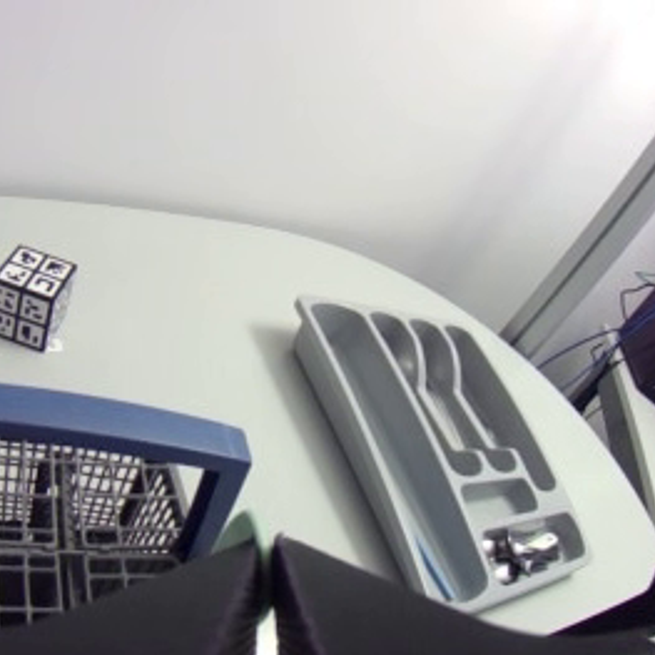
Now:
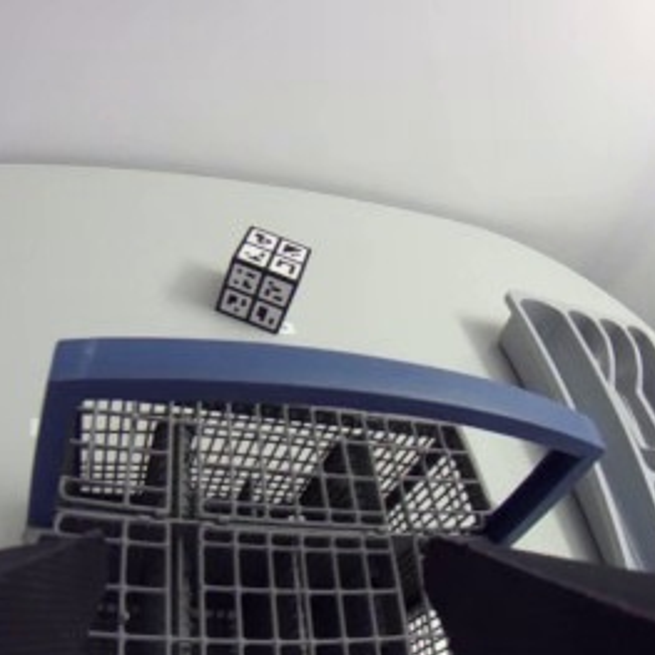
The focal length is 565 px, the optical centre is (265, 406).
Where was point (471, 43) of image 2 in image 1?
[277, 47]
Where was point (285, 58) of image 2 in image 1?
[79, 73]
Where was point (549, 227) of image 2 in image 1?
[375, 231]
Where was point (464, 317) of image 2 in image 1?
[256, 325]
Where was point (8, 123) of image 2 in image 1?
out of view
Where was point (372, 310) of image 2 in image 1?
[152, 323]
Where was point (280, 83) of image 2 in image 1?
[75, 99]
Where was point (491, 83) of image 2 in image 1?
[300, 86]
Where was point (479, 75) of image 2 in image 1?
[286, 79]
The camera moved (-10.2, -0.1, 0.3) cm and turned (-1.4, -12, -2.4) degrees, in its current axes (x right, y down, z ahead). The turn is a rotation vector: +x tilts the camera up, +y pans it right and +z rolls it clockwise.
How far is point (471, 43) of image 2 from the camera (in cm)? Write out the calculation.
Same point in image 1: (277, 47)
Lens distortion: too large to triangulate
Estimated depth ~ 56.5 cm
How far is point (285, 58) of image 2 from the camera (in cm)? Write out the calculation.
Same point in image 1: (79, 73)
Lens distortion: too large to triangulate
Estimated depth ~ 55.4 cm
